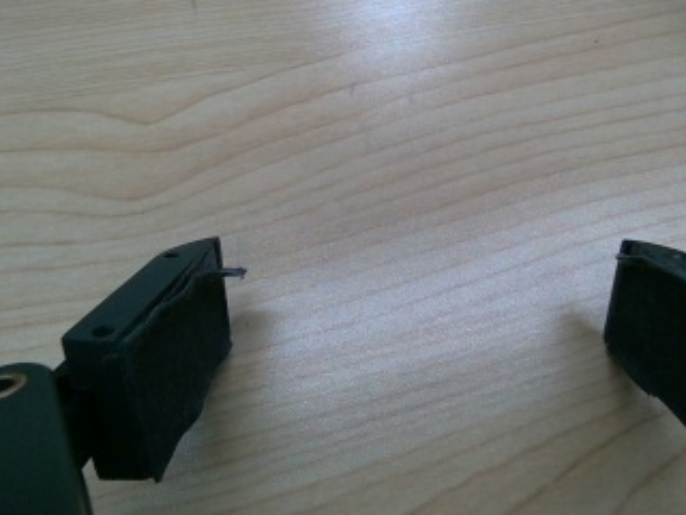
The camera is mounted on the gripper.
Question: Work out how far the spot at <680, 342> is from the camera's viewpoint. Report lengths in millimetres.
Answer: 68 mm

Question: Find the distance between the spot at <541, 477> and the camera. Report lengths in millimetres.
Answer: 86 mm

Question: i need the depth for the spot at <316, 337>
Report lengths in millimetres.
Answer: 101 mm

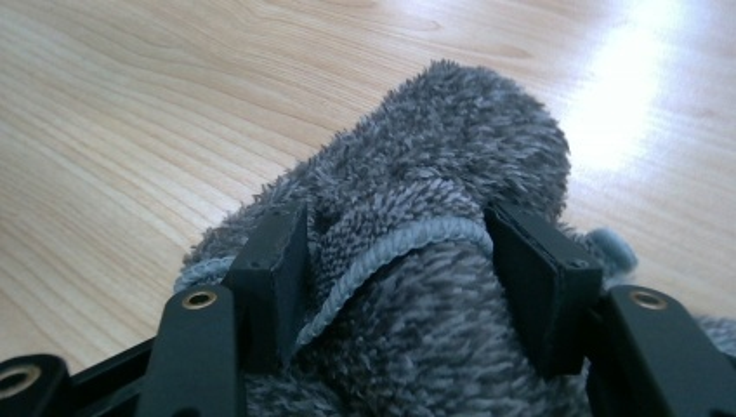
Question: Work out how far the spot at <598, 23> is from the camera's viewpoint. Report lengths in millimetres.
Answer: 214 mm

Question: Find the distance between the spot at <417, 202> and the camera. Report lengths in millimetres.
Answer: 86 mm

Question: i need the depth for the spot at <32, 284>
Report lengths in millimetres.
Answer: 119 mm

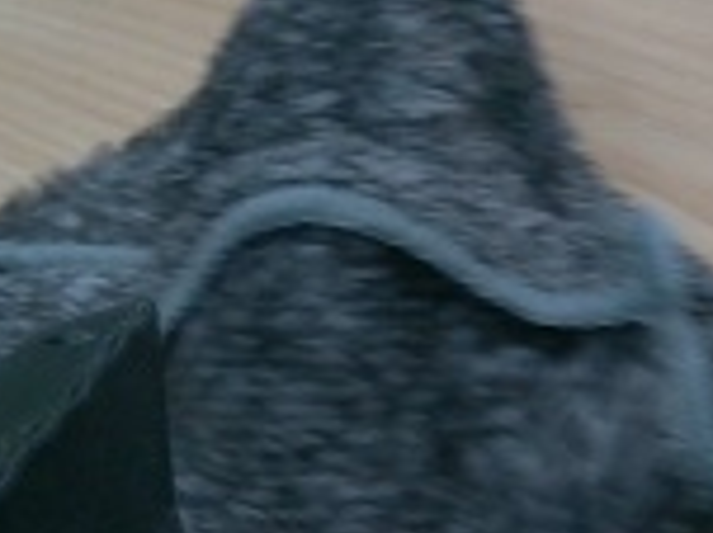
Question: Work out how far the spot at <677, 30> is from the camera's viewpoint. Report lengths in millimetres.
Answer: 239 mm

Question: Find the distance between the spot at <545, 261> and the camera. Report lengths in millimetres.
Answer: 143 mm

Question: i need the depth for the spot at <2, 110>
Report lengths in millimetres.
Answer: 257 mm

